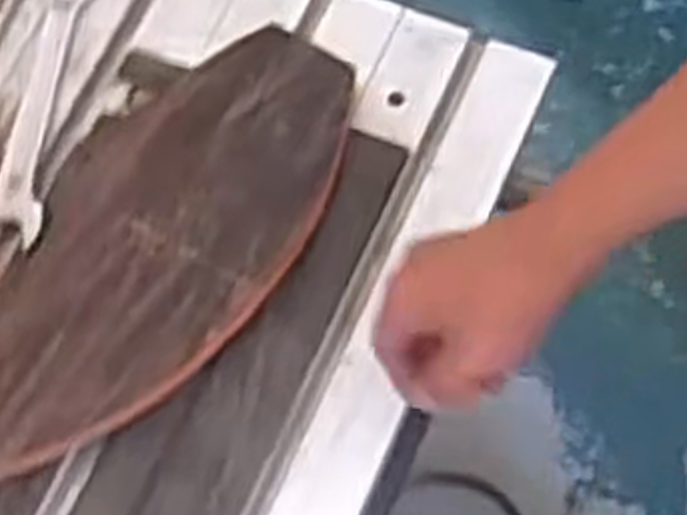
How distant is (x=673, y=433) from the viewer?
1503 mm

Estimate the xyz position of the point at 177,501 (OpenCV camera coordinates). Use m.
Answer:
(-0.087, 0.130, 0.768)

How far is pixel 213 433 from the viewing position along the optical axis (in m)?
0.78

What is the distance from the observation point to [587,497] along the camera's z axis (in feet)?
4.88

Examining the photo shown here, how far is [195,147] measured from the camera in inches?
31.76

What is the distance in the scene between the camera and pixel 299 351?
79.3cm

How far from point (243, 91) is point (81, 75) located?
112 mm

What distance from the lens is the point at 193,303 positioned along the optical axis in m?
0.79

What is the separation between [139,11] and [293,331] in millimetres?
230

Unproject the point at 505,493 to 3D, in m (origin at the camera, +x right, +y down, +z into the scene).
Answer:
(0.175, 0.254, 1.499)

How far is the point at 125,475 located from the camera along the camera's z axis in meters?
0.77

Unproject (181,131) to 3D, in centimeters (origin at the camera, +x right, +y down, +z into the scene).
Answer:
(-8.9, -7.1, 80.8)

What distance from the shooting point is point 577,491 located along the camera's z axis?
1492 millimetres

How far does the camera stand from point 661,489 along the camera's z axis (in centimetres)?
147.3

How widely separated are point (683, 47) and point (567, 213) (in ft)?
3.65

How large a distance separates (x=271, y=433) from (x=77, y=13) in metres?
0.29

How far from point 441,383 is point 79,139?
1.005ft

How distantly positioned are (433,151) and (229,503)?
0.772 feet
